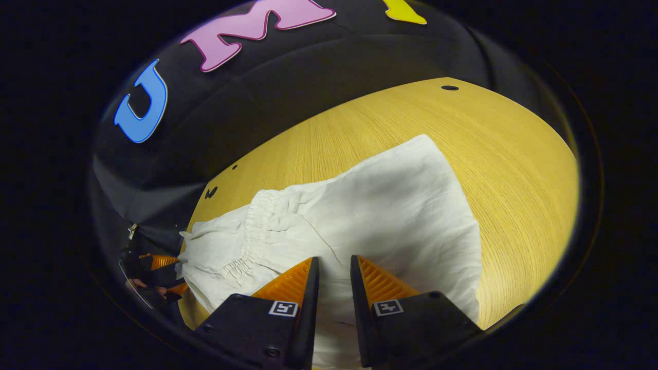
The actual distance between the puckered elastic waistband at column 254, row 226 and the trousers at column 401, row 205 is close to 18.8 cm.
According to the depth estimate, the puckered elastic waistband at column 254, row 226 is 20.7 cm from the camera.
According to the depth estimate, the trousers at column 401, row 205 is 14.7 cm from the camera.
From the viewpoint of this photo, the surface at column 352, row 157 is 26.0 cm away.
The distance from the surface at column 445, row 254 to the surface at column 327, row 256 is 10.8 cm.
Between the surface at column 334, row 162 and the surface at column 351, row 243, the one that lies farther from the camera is the surface at column 334, row 162.
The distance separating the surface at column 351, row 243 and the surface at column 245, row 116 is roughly 44.9 cm.
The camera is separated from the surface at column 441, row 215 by 11.7 cm.
